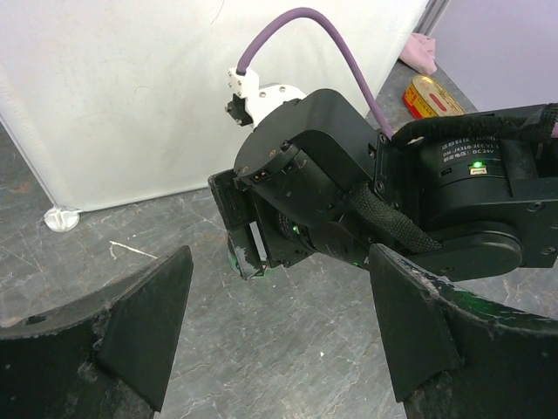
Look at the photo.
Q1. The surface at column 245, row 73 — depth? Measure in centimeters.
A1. 25.9 centimeters

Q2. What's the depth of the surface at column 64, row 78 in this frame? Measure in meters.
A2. 0.268 meters

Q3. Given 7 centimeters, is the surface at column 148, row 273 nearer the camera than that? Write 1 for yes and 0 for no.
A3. 0

